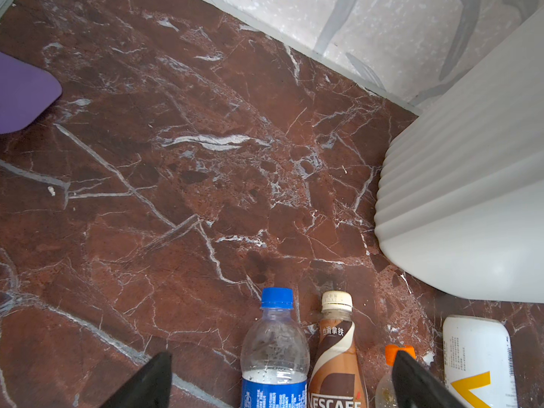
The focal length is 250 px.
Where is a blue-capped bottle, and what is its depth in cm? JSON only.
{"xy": [274, 352], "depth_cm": 20.7}
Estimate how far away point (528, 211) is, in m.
0.18
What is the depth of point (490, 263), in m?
0.23
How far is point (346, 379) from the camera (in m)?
0.23
